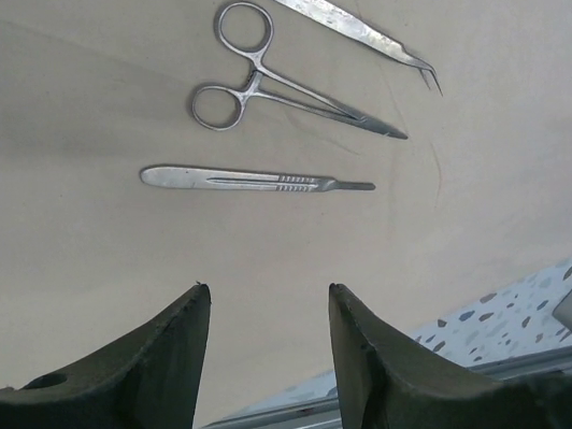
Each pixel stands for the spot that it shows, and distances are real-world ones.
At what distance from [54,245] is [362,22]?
0.595 ft

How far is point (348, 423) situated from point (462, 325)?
34.4 cm

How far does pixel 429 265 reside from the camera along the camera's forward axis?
0.323 metres

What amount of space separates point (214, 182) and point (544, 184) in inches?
10.43

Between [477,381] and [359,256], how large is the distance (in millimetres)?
221

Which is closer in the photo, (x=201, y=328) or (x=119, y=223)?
(x=201, y=328)

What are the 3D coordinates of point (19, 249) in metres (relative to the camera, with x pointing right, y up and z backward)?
(-0.124, -0.017, -0.195)

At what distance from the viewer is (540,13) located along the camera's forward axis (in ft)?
0.773

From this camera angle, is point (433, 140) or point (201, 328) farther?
point (433, 140)

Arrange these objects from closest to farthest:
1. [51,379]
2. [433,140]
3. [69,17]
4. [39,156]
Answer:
[51,379], [69,17], [39,156], [433,140]

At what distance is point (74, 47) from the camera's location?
0.161m

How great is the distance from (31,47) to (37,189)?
0.060 meters

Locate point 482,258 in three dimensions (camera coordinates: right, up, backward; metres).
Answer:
(0.165, -0.037, -0.348)

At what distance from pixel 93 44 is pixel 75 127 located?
0.035 metres

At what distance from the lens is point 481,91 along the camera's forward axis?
0.820 feet

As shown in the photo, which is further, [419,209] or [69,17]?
[419,209]

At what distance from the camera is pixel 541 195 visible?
0.331 m

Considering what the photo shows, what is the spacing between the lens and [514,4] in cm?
22.6

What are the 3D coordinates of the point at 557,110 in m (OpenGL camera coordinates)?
(0.187, 0.072, -0.284)

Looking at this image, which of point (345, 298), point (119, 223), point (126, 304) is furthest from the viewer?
point (126, 304)

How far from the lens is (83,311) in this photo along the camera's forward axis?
22.6cm

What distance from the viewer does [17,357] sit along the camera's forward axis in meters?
0.226

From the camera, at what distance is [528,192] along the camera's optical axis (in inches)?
12.72
